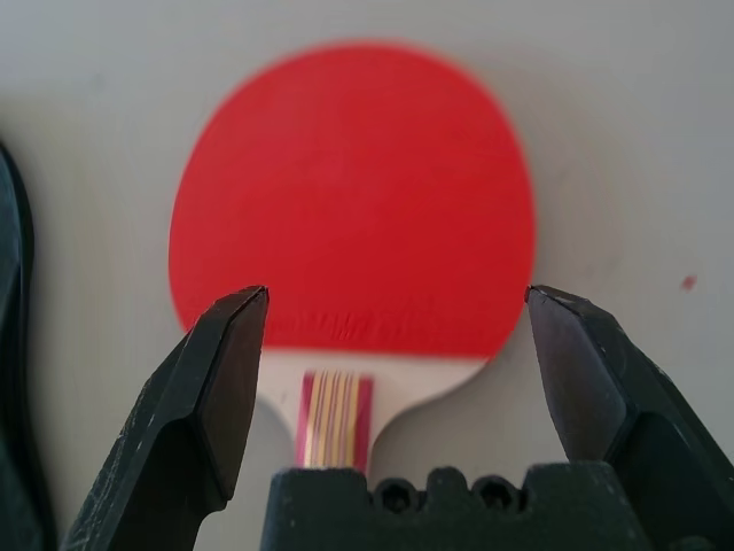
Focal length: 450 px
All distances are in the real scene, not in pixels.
Point (x=226, y=472) and point (x=163, y=499) are 2 cm apart.
Of point (x=111, y=432) and point (x=700, y=478), the one with the larger depth is point (x=111, y=432).
Point (x=693, y=428) lies at roughly 7 cm from the camera.
Depth-wise, of point (x=221, y=524) and point (x=716, y=486), the nearer is point (x=716, y=486).
The z-distance from the camera to point (x=163, y=499) is 7 cm.
The depth of point (x=226, y=472) is 9 cm.
